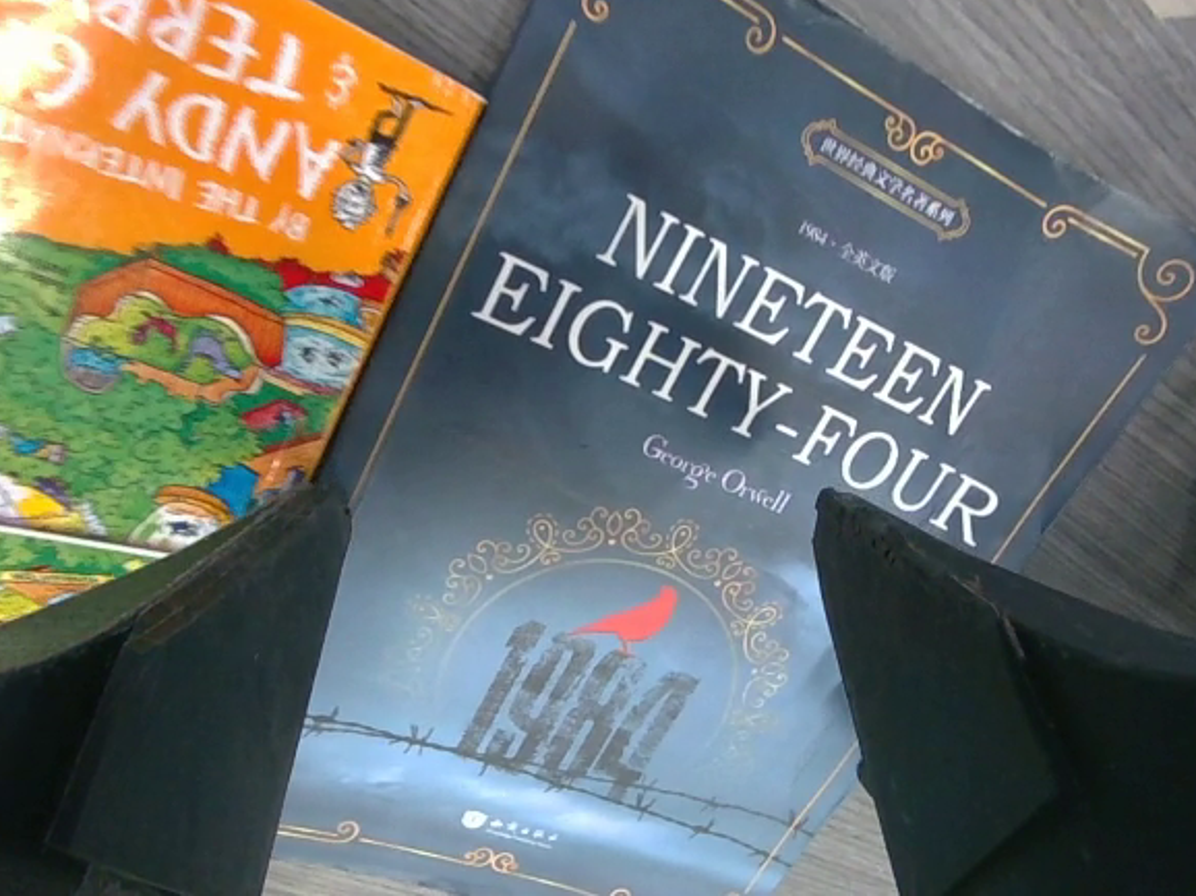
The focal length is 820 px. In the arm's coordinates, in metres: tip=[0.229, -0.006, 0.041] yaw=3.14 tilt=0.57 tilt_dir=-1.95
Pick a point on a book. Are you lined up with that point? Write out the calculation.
Book: pixel (739, 270)
Where the gripper would land: (563, 474)
Offset right in the image ≈ 0.034 m
Offset up in the image ≈ 0.039 m
Image right, in the arm's axes = (cos(yaw), sin(yaw)) = (cos(3.14), sin(3.14)) = (-1.000, 0.002)
Image up, in the arm's axes = (-sin(yaw), cos(yaw)) = (-0.002, -1.000)
Move = offset right · image right + offset up · image up = 0.034 · (-1.000, 0.002) + 0.039 · (-0.002, -1.000) = (-0.034, -0.039) m
Target = tip + move = (0.229, -0.006) + (-0.034, -0.039) = (0.195, -0.045) m
Length of the move = √((-0.034)² + (-0.039)²) = 0.052 m
Lined up (within 0.02 m)? 0.052 ≥ 0.02, so no
